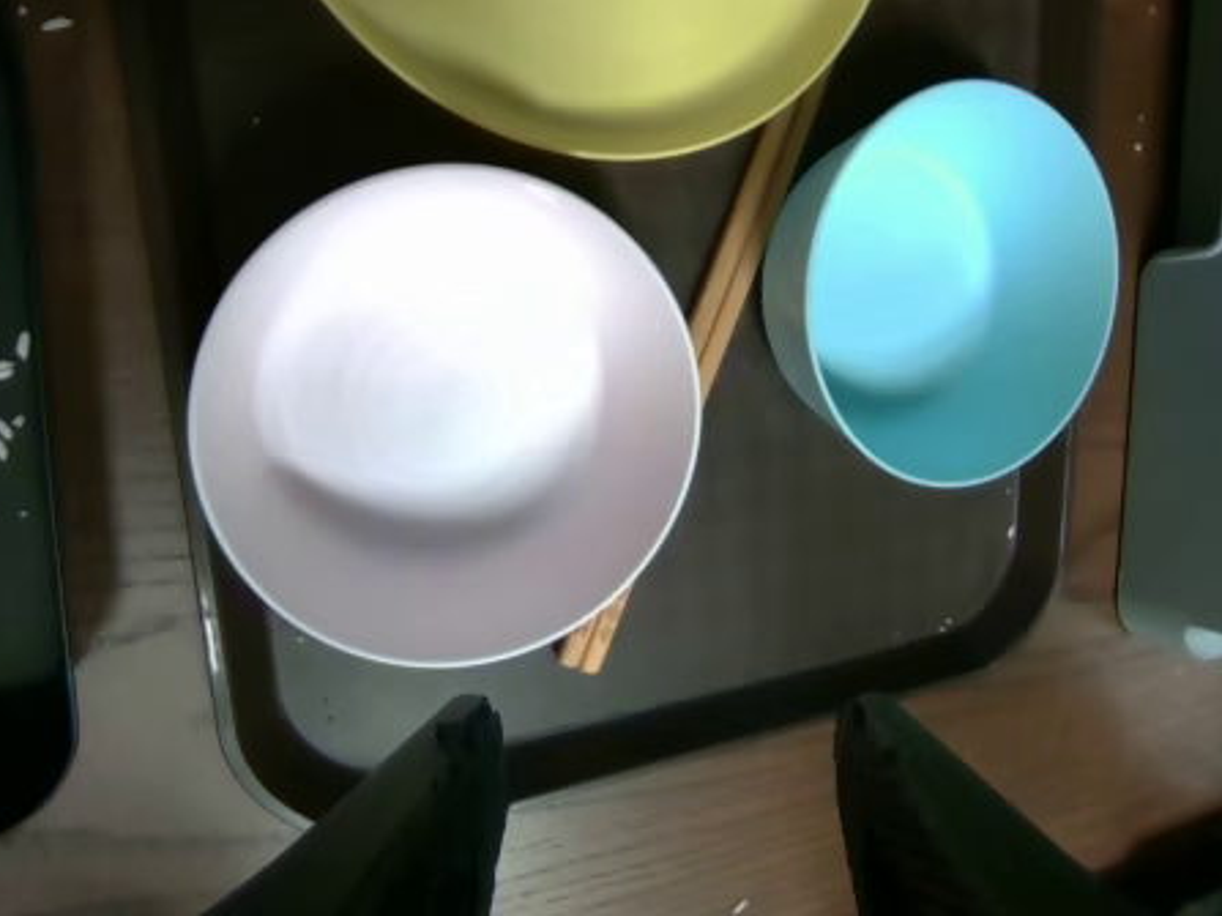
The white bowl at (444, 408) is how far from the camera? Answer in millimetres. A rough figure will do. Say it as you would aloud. Two hundred forty-nine millimetres
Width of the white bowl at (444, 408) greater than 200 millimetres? No
